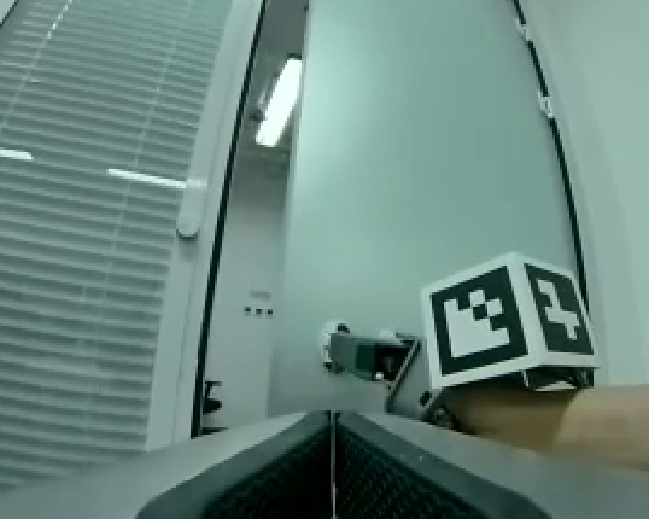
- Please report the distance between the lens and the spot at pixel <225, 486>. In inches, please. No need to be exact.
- Maybe 3 in.
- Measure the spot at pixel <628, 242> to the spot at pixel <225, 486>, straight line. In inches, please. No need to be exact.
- 47 in
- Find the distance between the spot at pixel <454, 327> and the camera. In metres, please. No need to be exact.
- It's 0.20 m away.
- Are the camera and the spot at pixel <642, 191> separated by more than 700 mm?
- yes
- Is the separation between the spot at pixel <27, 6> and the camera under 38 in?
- yes
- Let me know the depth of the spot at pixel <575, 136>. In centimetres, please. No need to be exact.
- Roughly 93 cm from the viewpoint.
